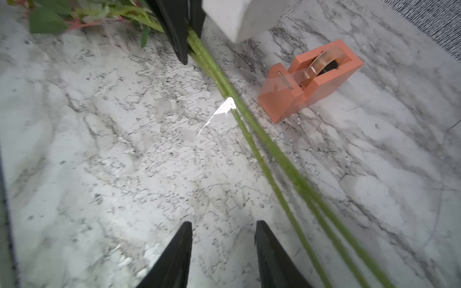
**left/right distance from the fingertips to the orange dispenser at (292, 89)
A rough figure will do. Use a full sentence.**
Relative to the jaws, the side-to-side position of the orange dispenser is 7 centimeters to the right.

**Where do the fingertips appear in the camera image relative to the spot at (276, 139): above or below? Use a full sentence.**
In the camera image, the fingertips are below the spot at (276, 139).

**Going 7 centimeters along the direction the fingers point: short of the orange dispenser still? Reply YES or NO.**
YES

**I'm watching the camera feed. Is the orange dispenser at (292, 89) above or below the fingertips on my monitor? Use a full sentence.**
The orange dispenser at (292, 89) appears above the fingertips in the shot.

